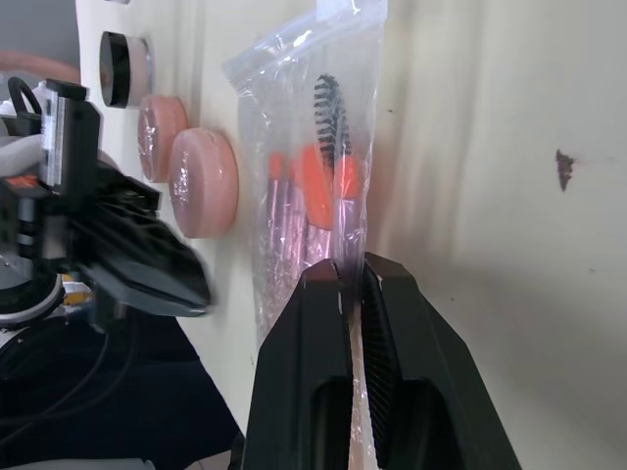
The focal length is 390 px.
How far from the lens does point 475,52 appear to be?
8.9cm

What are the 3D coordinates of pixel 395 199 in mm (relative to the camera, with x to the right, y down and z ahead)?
(23, -9, 108)

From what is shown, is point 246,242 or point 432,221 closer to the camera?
point 432,221

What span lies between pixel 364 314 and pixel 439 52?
0.068 meters

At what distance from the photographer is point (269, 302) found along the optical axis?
0.153 meters

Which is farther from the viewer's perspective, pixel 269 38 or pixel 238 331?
pixel 238 331

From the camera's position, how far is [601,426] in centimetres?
7.4

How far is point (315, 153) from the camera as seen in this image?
11.6 centimetres

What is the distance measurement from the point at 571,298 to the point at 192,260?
114 millimetres

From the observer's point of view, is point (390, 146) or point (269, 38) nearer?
point (390, 146)

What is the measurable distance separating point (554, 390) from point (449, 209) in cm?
4.5

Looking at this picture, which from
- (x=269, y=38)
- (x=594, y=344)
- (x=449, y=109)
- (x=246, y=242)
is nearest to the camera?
(x=594, y=344)

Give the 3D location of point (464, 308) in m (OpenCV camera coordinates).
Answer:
(0.037, 0.019, 0.094)

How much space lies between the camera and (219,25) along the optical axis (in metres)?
0.197

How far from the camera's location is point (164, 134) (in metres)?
0.239

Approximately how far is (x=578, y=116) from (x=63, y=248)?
0.586ft

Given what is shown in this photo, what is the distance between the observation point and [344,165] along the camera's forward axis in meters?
0.103

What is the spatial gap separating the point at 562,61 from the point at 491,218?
0.034m

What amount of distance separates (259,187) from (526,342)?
0.114 meters

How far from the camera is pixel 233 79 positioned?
0.583ft

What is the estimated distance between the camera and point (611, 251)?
7.1 cm

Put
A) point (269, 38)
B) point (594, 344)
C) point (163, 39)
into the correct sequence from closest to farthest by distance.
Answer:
point (594, 344) < point (269, 38) < point (163, 39)

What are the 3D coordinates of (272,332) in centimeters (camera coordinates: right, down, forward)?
(-0.7, 1.7, 6.7)
